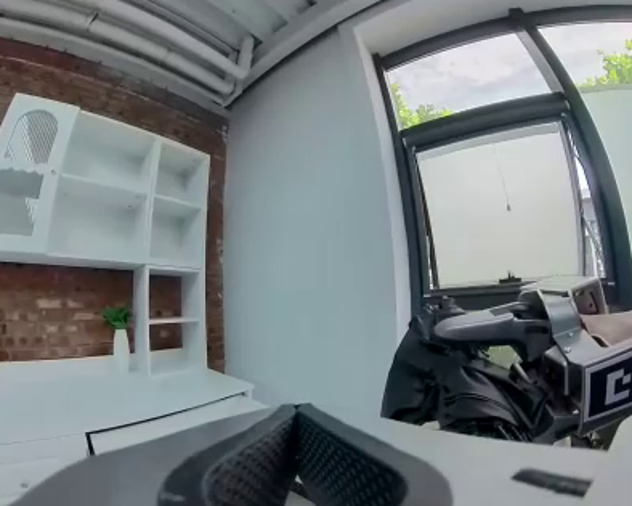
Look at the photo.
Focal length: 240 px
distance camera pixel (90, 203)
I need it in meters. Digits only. 0.950
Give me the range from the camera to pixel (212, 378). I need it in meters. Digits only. 0.941
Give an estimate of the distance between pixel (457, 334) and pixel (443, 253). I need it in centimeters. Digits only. 116.6
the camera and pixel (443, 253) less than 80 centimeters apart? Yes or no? No.
